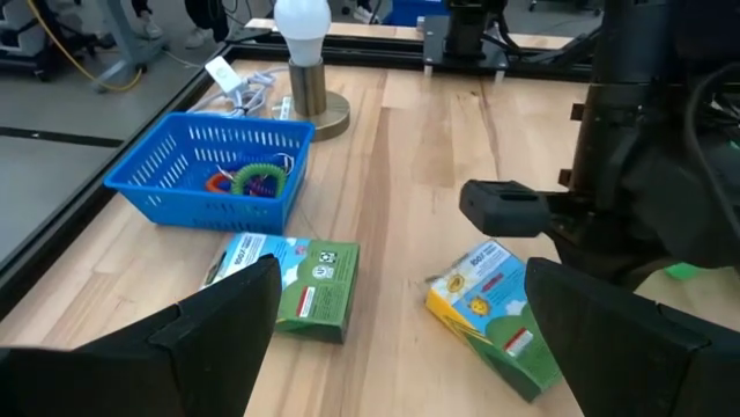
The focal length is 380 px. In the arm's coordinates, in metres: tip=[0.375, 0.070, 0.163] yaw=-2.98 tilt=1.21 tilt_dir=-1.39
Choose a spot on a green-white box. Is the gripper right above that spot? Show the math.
Green-white box: pixel (295, 278)
Spot straight below the gripper: below the picture
Gap right in the picture ≈ -0.072 m
Gap up in the picture ≈ 0.105 m
Picture right, in the arm's axes = (cos(yaw), sin(yaw)) = (cos(-2.98), sin(-2.98)) = (-0.987, -0.161)
Picture up, in the arm's axes = (-sin(yaw), cos(yaw)) = (0.161, -0.987)
Move = gap right · picture right + gap up · picture up = -0.072 · (-0.987, -0.161) + 0.105 · (0.161, -0.987) = (0.088, -0.092) m
New position = tip + move = (0.375, 0.070) + (0.088, -0.092) = (0.463, -0.022) m
Distance to move = √(0.088² + (-0.092)²) = 0.127 m
Lined up (within 0.02 m)? 0.127 ≥ 0.02, so no
